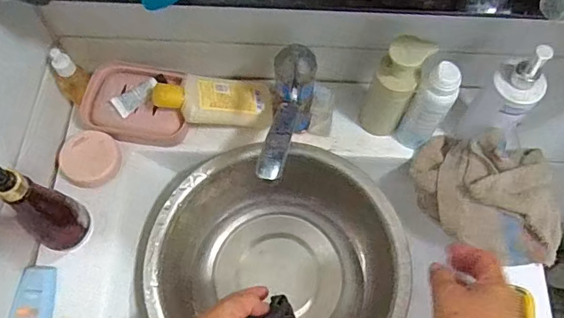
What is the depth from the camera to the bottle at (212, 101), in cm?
59.8
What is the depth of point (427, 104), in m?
0.548
